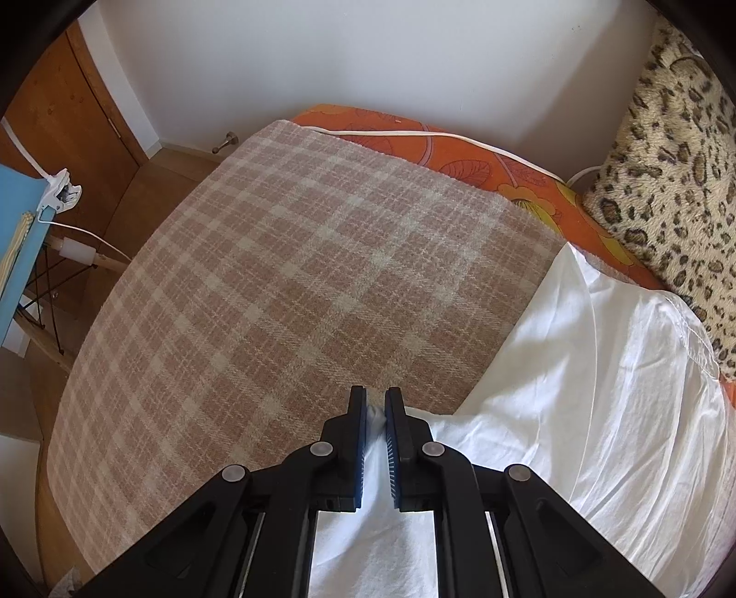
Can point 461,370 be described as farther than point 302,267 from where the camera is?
No

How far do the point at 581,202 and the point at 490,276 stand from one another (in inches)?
6.31

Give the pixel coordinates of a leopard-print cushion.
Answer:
[676, 183]

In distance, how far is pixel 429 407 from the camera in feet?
0.480

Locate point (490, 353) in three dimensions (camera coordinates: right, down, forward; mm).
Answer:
(70, 20, 156)

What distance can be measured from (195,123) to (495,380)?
1.042 m

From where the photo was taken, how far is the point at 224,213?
0.213m

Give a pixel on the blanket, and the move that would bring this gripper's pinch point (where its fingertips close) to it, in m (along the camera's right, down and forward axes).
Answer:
[285, 285], offset (-0.057, -0.058, 0.050)

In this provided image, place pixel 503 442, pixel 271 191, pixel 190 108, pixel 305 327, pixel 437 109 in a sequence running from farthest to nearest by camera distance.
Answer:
1. pixel 190 108
2. pixel 437 109
3. pixel 271 191
4. pixel 305 327
5. pixel 503 442

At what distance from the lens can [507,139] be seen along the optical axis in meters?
0.281

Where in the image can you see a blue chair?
(29, 259)

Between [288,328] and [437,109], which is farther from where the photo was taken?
[437,109]

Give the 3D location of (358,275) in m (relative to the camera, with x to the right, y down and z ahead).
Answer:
(-0.008, -0.027, 0.179)

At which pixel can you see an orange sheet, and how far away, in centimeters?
(460,152), 23.0 centimeters

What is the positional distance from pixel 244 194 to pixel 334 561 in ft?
0.923

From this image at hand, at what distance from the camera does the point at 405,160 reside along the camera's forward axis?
224mm

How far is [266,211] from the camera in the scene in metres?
0.209

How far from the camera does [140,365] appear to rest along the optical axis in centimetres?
16.4

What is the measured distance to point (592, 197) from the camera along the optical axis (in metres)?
0.187

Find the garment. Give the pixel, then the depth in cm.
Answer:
(588,405), 12.8 cm

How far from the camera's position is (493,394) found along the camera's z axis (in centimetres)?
13.6

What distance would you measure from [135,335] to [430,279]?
0.236m
